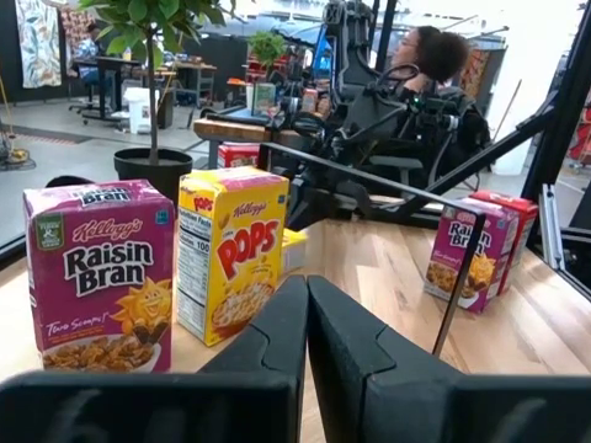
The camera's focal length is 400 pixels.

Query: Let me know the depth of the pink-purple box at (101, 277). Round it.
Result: roughly 22 cm
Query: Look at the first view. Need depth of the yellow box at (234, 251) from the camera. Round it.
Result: roughly 29 cm
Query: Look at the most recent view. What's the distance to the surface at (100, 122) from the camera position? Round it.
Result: roughly 566 cm
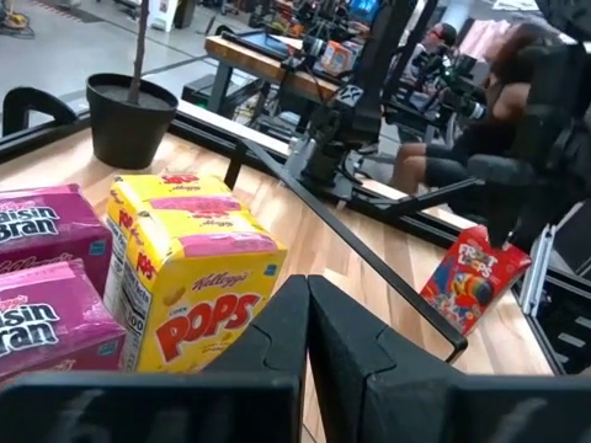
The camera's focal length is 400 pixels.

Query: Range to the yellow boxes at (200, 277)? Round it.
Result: roughly 19 cm
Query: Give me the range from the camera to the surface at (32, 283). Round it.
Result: roughly 14 cm
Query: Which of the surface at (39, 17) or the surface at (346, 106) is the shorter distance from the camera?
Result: the surface at (346, 106)
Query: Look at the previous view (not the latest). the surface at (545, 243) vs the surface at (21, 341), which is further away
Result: the surface at (545, 243)
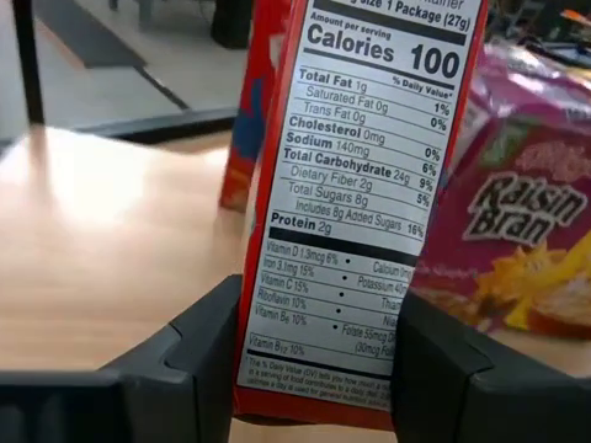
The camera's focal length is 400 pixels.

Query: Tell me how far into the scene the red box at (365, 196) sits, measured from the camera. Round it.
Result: roughly 9 cm
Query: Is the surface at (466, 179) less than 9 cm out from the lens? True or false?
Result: false
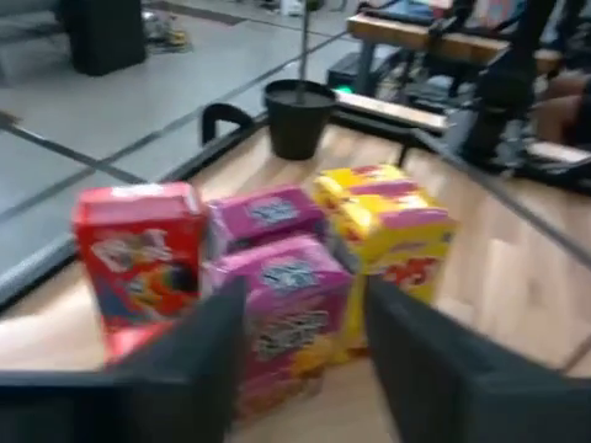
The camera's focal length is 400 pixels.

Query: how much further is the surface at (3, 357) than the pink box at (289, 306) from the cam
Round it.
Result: roughly 8 cm
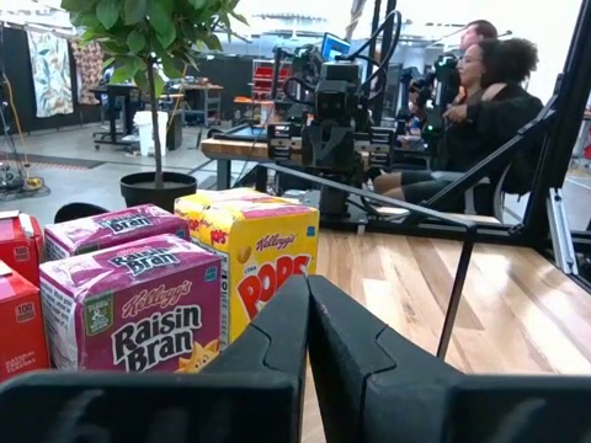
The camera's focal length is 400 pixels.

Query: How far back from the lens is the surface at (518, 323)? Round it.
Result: roughly 50 cm
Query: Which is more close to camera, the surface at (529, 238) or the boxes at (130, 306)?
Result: the boxes at (130, 306)
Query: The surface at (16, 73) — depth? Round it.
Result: roughly 448 cm
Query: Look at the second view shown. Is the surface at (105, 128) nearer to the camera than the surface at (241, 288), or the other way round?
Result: the surface at (241, 288)
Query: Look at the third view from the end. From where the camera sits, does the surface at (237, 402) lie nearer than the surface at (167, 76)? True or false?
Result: true
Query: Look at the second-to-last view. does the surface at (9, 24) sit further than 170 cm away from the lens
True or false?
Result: true
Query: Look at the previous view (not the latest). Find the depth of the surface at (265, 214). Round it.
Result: roughly 25 cm
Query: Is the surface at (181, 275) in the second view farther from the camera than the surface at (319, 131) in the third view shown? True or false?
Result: true
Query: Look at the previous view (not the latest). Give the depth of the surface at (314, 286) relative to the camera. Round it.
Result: roughly 21 cm
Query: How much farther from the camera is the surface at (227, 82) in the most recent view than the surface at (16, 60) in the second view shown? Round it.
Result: 200 cm
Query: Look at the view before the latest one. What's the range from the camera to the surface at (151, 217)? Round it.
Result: roughly 24 cm
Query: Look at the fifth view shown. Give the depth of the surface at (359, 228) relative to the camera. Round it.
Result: roughly 77 cm
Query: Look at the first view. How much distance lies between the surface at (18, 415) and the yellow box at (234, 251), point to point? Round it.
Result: roughly 26 cm
